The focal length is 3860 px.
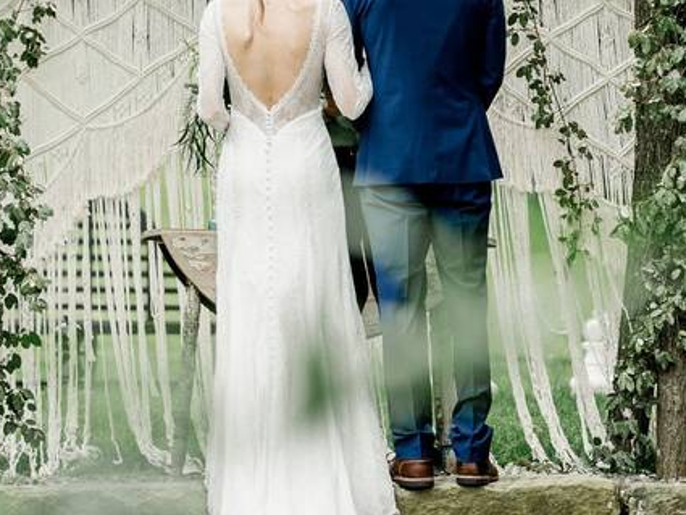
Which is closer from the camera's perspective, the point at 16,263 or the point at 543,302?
the point at 543,302

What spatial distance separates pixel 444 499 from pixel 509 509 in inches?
7.1

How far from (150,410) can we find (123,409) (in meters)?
0.67

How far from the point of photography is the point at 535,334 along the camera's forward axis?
38.4ft

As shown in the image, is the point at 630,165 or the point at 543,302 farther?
the point at 630,165

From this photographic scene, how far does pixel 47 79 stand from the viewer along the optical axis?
38.4 feet

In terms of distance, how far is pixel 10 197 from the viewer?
11.2m

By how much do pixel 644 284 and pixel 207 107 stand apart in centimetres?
238

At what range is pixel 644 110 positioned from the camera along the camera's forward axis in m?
11.8

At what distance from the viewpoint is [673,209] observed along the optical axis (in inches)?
451

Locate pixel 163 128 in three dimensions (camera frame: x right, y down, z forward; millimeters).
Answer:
(-551, -397, 11893)

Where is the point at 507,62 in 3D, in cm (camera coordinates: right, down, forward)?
(52, -62, 1224)

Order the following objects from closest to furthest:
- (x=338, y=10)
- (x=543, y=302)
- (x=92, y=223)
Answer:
(x=543, y=302) → (x=338, y=10) → (x=92, y=223)

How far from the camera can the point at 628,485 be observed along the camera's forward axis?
10.6m

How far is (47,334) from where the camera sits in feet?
39.2

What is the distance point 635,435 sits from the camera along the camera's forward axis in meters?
11.9

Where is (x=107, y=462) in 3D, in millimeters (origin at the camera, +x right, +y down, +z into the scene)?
(-743, 646, 12212)

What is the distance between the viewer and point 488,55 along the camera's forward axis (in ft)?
32.9

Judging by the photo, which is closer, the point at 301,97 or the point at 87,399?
the point at 301,97

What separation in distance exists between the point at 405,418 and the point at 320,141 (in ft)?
2.55

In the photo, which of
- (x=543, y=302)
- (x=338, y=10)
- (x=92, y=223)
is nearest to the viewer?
(x=543, y=302)

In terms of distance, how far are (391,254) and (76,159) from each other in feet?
7.30

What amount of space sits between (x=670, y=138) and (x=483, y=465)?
6.44 ft
